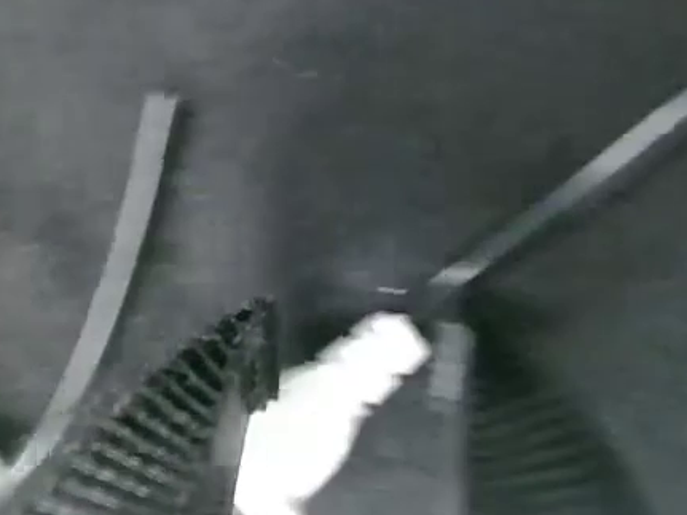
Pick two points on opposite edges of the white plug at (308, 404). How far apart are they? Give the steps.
True span ~ 1.5 cm
Opposite edges: (280, 383), (354, 439)
Span in the image = sqrt((354 - 280)**2 + (439 - 383)**2) = 93 px
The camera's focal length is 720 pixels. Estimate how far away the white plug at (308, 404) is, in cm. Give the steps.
Depth = focal length * true span / span in the image = 720 * 1.5 / 93 = 11.6 cm
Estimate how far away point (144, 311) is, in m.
0.126
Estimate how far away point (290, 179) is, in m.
0.112
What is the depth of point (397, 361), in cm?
11.4
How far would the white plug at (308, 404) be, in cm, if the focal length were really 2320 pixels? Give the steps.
Depth = focal length * true span / span in the image = 2320 * 1.5 / 93 = 37.4 cm
